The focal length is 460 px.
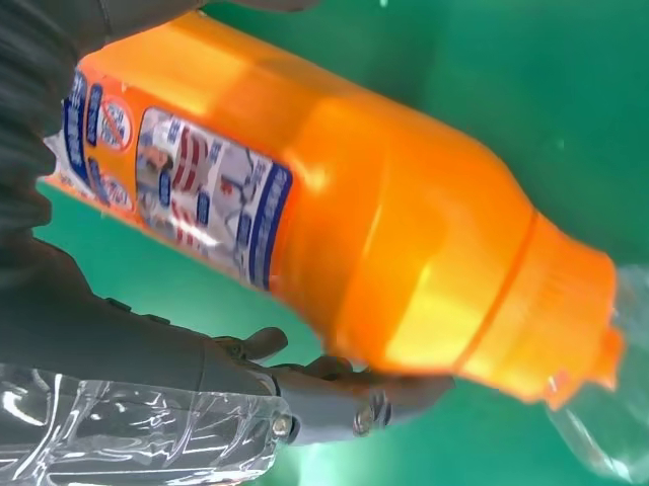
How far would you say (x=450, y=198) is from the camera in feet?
0.410

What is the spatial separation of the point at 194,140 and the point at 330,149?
4.4 centimetres

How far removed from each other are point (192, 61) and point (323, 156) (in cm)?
5.3

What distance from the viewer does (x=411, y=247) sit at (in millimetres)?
125

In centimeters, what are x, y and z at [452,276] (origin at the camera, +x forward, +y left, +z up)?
(12.5, -3.6, -0.9)

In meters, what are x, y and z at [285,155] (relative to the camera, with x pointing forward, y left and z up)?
(0.136, 0.011, 0.026)

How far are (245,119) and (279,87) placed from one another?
1.4cm

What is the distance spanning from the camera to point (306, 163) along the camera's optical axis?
13.5 centimetres

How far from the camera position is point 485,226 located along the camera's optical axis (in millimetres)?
126

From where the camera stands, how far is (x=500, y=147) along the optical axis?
0.580 ft

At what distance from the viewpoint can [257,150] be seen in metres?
0.138

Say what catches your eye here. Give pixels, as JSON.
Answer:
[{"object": "bottle", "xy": [341, 233]}]

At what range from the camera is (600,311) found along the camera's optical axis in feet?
0.432

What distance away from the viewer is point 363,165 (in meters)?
0.129

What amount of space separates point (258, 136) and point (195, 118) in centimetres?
2.1
